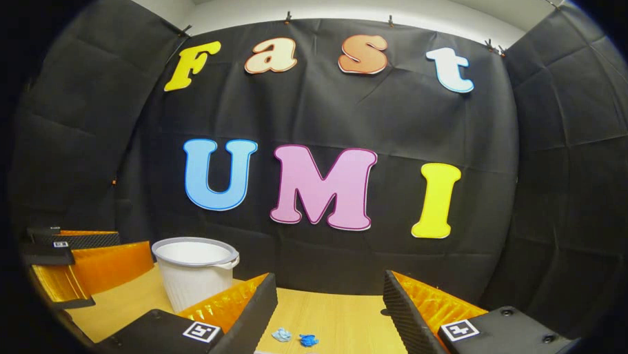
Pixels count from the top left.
Of the point at [236, 209] and the point at [311, 321], the camera is closer to the point at [311, 321].
As for the point at [185, 241] and the point at [160, 214], the farther away is the point at [160, 214].
In the real scene, the point at [160, 214] and the point at [431, 27] are separated by 1564 millimeters, point to point.
The range from the camera to the point at [431, 27] is 697 millimeters.
From the look of it, the point at [340, 289] is 680 millimeters from the camera.
Seen from the camera, the point at [486, 163] lies at a depth of 609 millimeters.
From the point at [486, 163] to the point at [236, 209] it is 910 millimeters.
